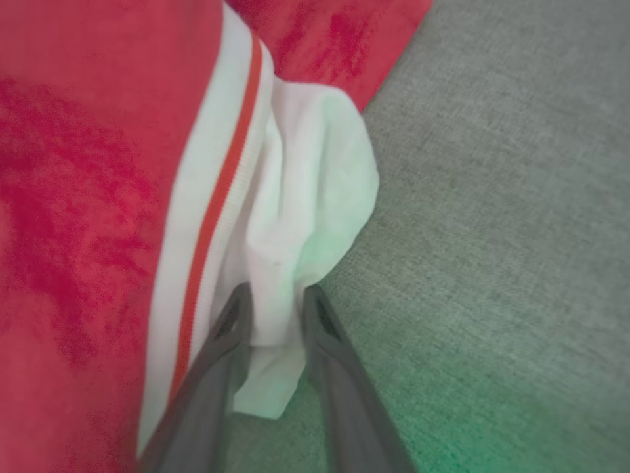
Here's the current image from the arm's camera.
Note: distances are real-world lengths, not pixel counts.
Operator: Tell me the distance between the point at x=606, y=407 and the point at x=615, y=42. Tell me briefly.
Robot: The distance is about 0.139 m.
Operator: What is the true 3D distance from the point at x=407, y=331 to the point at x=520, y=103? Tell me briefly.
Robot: Just about 0.094 m.
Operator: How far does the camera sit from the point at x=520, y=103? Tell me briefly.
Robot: Close to 0.126 m.
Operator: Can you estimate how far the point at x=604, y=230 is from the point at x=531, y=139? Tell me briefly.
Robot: About 0.037 m apart.
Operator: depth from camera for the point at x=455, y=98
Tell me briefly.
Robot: Maybe 0.126 m.
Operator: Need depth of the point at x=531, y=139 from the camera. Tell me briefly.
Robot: Somewhere near 0.121 m.
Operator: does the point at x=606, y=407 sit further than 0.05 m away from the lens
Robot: yes
